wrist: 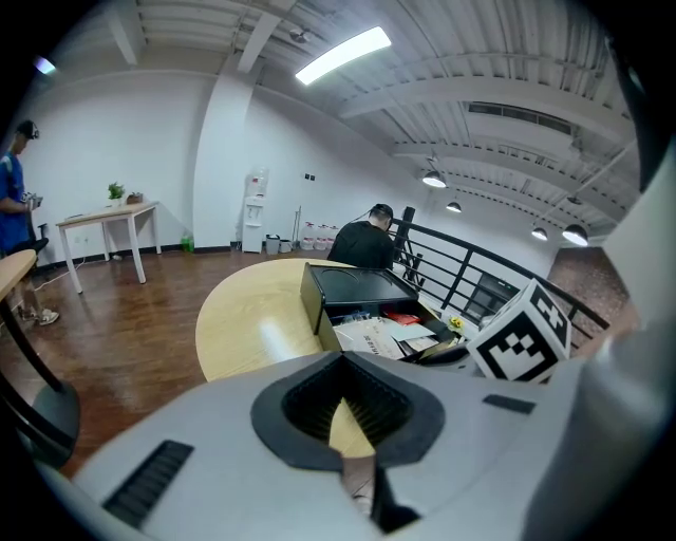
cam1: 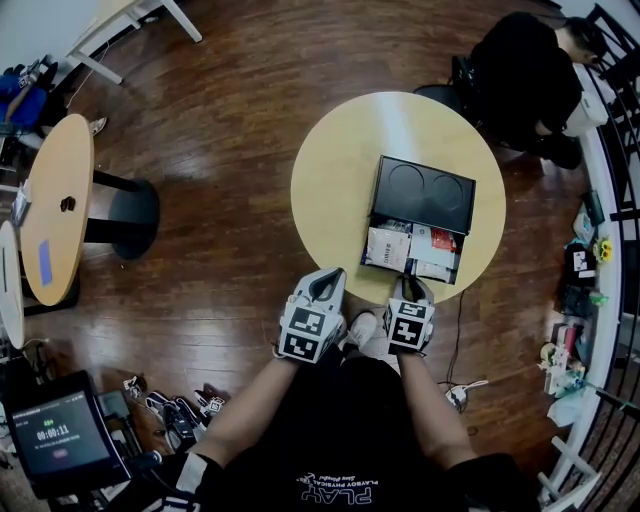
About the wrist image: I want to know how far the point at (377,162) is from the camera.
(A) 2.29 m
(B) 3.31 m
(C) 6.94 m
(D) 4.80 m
B
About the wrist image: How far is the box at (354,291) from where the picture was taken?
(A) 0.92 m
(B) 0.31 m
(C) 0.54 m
B
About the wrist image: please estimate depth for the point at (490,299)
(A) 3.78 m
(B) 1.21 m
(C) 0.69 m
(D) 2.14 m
A
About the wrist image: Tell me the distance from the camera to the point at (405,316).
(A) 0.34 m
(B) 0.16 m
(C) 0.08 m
A
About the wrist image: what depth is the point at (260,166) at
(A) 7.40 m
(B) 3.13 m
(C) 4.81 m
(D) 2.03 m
D
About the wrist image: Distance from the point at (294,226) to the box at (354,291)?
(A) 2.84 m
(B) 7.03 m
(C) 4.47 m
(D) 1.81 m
A
